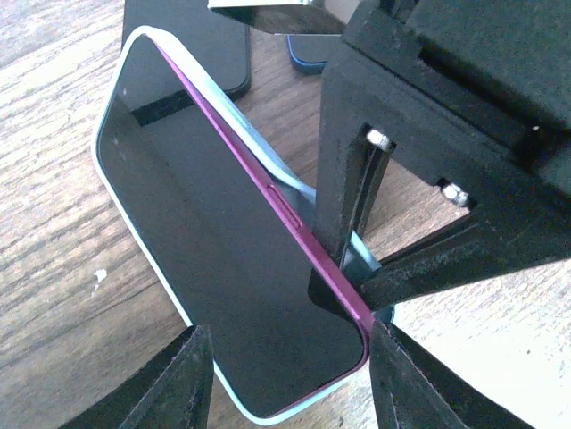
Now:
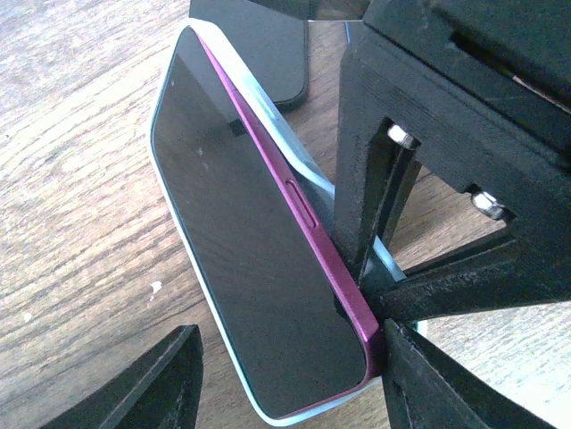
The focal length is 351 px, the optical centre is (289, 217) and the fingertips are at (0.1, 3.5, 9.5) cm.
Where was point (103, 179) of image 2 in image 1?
[34, 166]
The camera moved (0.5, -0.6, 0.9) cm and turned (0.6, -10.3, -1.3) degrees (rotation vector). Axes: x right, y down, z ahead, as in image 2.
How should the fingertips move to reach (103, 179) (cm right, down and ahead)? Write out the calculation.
Match in image 1: (34, 166)
Lens distortion: small
Corrected for the turn = (34, 166) rotated by (-0.6, 10.3, 1.3) degrees = (121, 170)
Disparity in x = 121 − 103 = 18 px
Pixels from centre = 121 − 289 = -168 px
Depth = (focal length × move right − pixels from centre × move ahead) ÷ disparity = (351 × 0.5 − (-168) × 0.9) ÷ 18 = (175.5 − (-151.2)) ÷ 18 = 326.7 ÷ 18 = 18.1 cm
Right of the camera ≈ -9.7 cm
Down from the camera ≈ -2.0 cm
From the fingertips = (right, down, depth) − fingertips = (-9.7, -2.0, 18.1) − (0.1, 3.5, 9.5) = (-9.8, -5.5, 8.6) cm
Between the fingers? no
